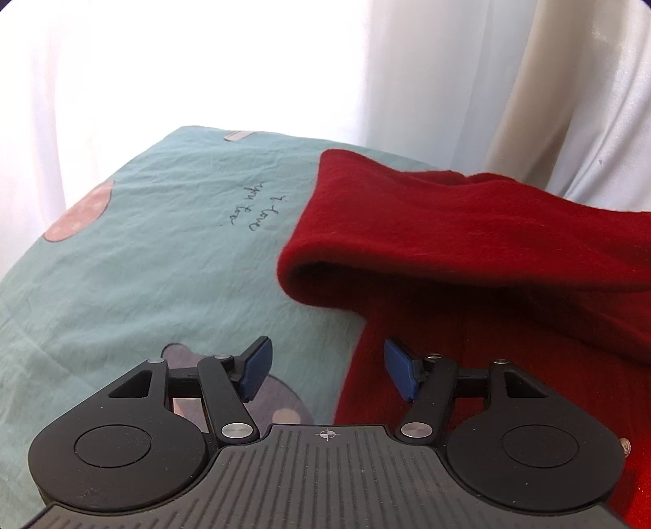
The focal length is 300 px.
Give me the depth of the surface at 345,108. Approx. 0.395 metres
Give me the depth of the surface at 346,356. Approx. 0.191 metres
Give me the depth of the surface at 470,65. Approx. 0.288 metres
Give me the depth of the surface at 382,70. Approx. 0.336 metres
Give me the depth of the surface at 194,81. Approx. 0.395 metres
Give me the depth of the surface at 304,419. Approx. 0.162 metres
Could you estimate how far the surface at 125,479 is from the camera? Approx. 0.039 metres
